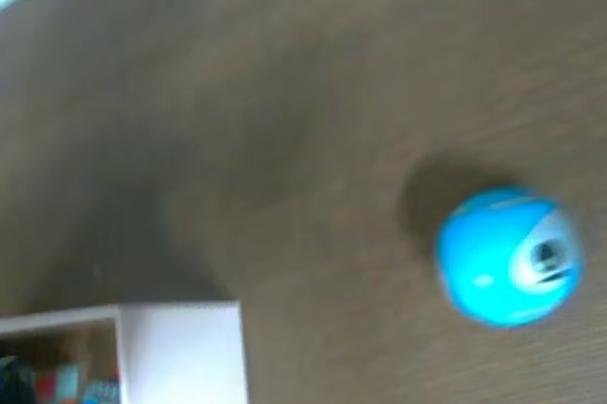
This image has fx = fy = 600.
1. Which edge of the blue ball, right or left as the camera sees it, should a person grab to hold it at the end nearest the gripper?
left
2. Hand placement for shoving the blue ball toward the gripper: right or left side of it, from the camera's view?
right
